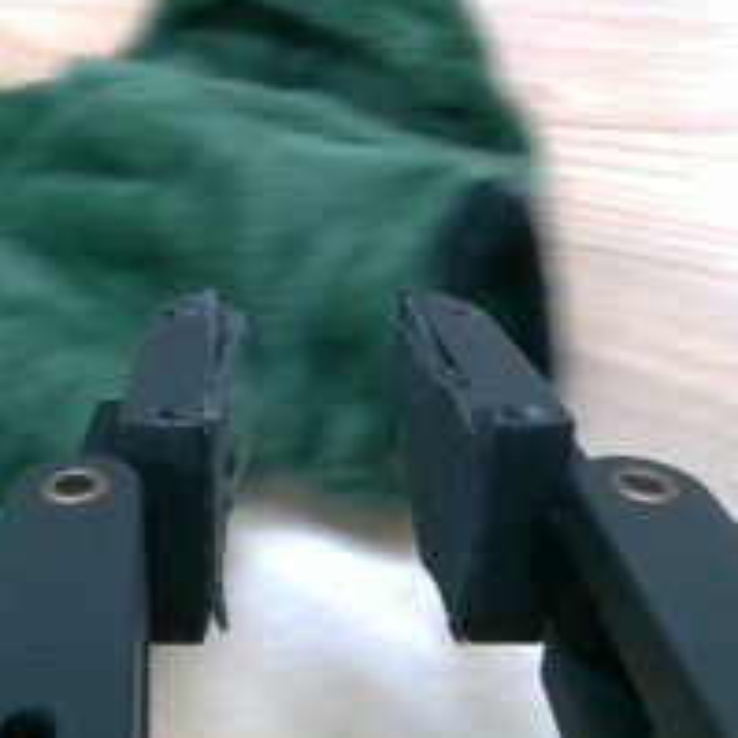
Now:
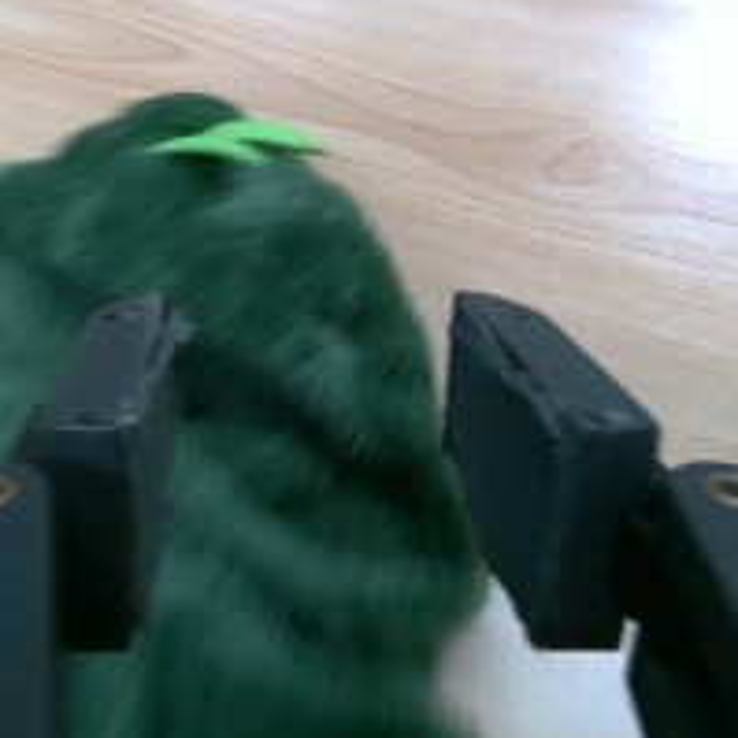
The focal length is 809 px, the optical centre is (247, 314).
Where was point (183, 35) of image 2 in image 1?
out of view
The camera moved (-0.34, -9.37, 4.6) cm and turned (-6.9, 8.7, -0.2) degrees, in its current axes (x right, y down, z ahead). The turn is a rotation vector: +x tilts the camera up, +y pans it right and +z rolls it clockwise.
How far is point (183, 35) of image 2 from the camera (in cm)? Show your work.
Same point in image 1: out of view, so can't triangulate
Depth ≈ 22.3 cm
